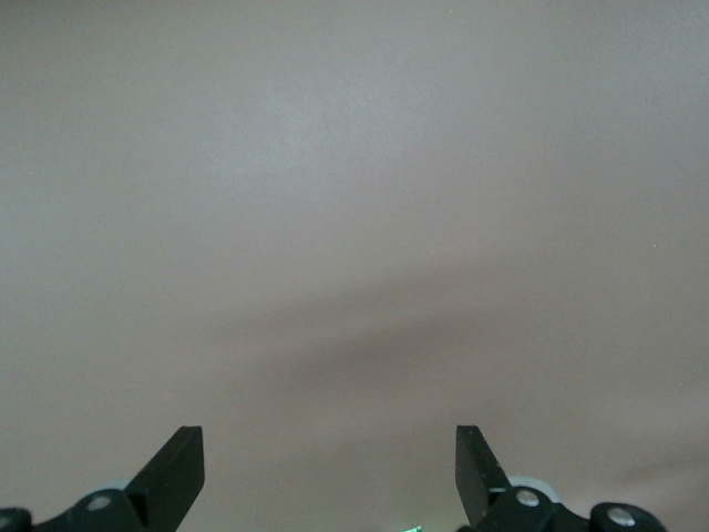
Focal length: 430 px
Question: If I'm looking through this camera, how far away is pixel [468, 358]? Round it.
Answer: 0.61 m.

Question: Could you estimate how far pixel [43, 331] is from the camera? Round it.
Answer: 0.59 m.

Question: Depth to pixel [173, 362], please. Round it.
Answer: 0.60 m.

Question: Camera distance of pixel [507, 366]? Round it.
Answer: 0.62 m.

